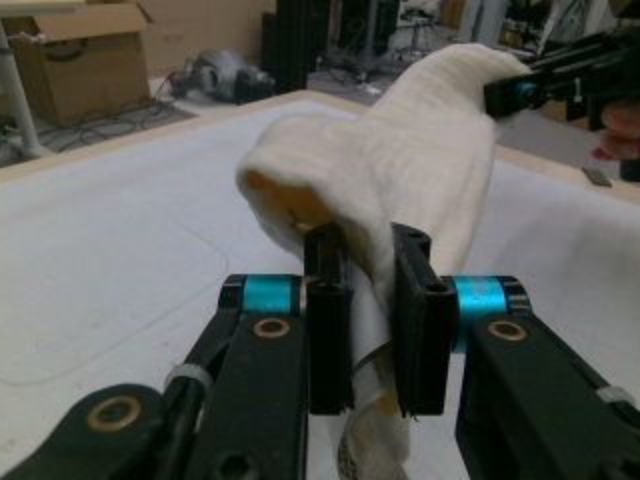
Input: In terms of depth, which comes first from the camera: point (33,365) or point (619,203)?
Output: Point (33,365) is closest.
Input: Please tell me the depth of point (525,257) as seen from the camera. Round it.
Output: Somewhere near 33 cm.
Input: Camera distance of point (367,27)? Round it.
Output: That's 344 cm.
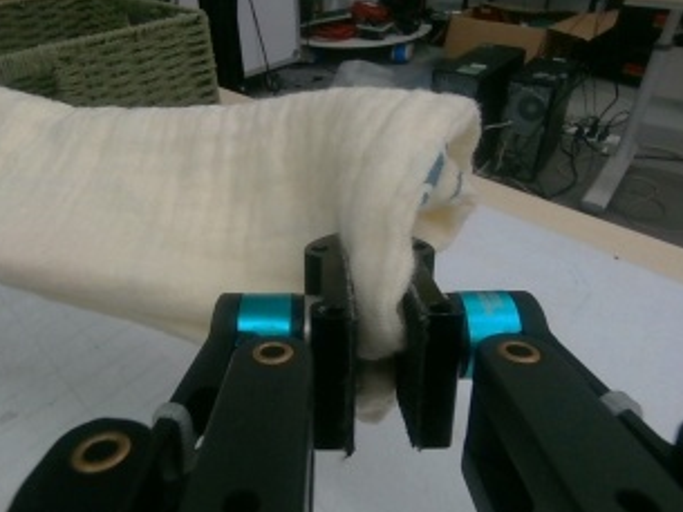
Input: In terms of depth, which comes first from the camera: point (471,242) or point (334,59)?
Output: Point (471,242) is closest.
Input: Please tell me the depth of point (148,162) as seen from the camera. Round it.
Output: Somewhere near 15 cm.
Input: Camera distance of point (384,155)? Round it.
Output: That's 10 cm.
